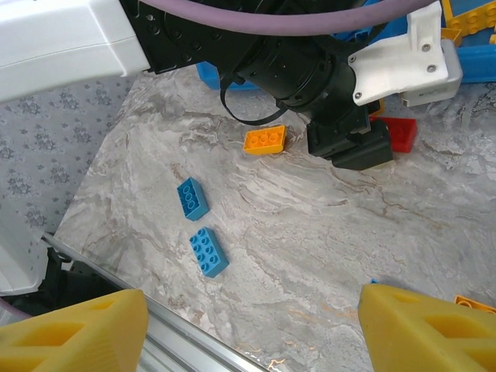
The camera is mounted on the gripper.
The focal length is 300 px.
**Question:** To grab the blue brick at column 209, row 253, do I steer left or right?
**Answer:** left

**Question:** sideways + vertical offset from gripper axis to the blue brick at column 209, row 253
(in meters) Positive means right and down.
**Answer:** [-0.052, 0.180]

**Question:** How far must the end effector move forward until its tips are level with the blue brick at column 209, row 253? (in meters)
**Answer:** 0.256

